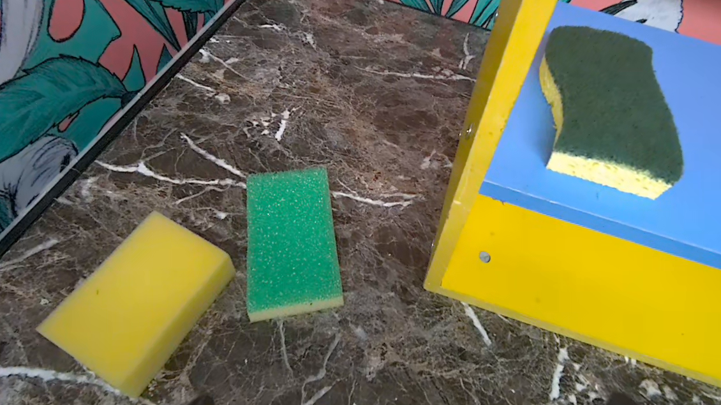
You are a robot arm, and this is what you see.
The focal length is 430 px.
In this photo, which edge of the loose yellow sponge at x=138, y=296 faces toward the bright green sponge at x=293, y=241: left or right? -> right
Which way should the wrist shift in the image, left or right, to go from hovering above the bright green sponge at x=293, y=241 to hovering above the loose yellow sponge at x=138, y=296? -> left
